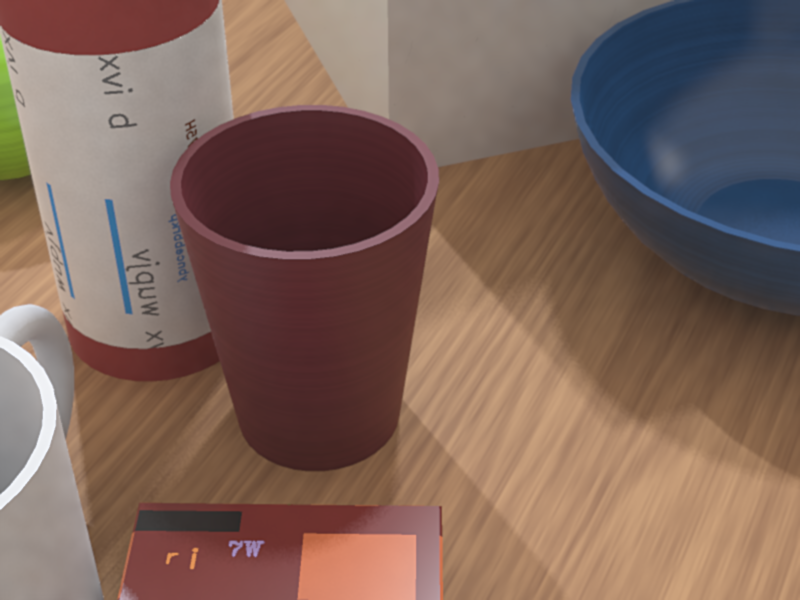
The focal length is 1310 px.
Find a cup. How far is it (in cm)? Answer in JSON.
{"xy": [313, 309], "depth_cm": 35.0}
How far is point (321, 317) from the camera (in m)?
0.35
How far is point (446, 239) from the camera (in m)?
0.49
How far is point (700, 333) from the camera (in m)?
0.45
